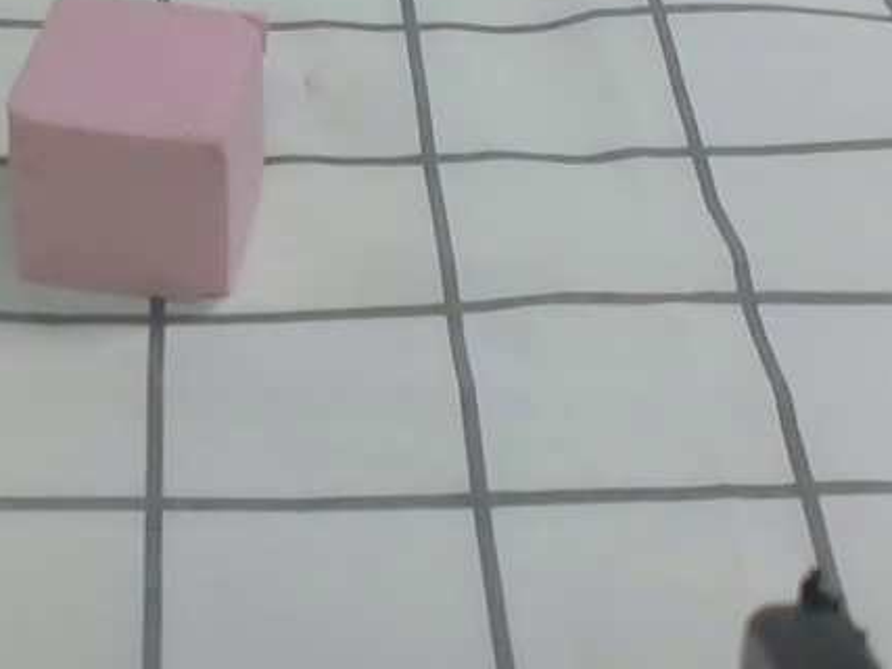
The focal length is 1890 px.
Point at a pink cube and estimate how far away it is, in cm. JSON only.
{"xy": [141, 82], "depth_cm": 29.6}
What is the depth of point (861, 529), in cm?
27.5
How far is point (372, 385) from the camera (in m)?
0.295
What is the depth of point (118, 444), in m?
0.285
